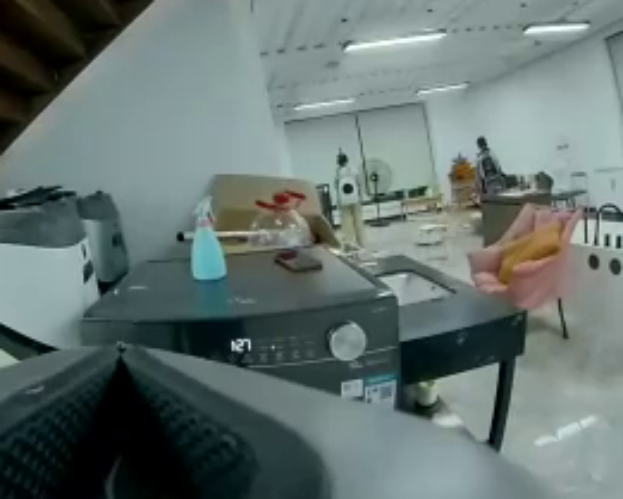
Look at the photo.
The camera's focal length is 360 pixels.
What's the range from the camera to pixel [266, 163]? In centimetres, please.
229 centimeters

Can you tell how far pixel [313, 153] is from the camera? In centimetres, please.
653 centimeters

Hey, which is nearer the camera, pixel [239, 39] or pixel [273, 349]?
pixel [273, 349]

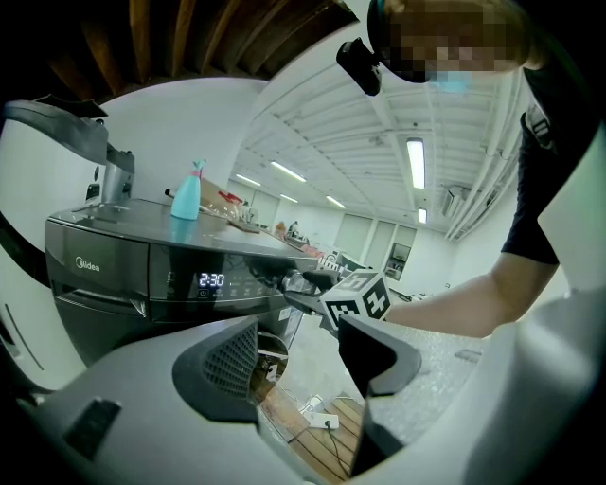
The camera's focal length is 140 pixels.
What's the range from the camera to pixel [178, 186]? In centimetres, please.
113 centimeters

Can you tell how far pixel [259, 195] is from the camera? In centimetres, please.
626 centimeters

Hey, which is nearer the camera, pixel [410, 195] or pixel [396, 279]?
pixel [410, 195]

